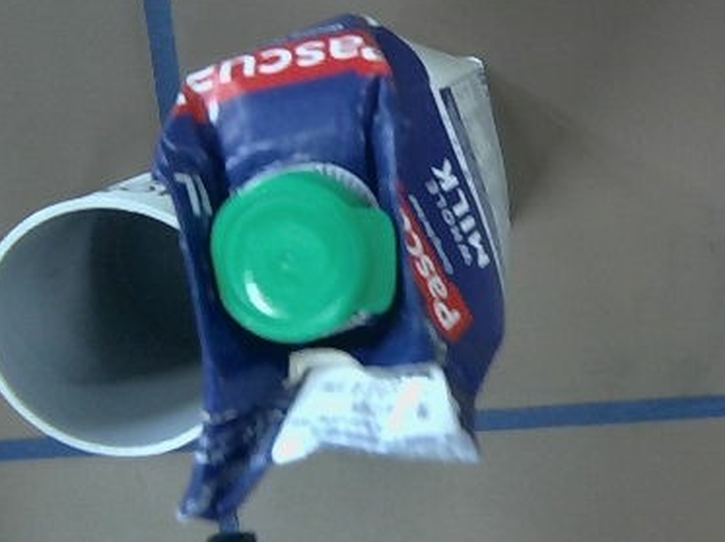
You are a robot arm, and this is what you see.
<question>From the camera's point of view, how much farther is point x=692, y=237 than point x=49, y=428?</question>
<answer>Around 4.6 cm deeper.</answer>
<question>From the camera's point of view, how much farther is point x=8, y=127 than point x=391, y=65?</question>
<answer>Around 19.6 cm deeper.</answer>
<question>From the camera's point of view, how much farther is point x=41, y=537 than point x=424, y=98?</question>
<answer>Around 23.9 cm deeper.</answer>
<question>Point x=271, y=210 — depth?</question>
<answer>16.2 cm, roughly.</answer>
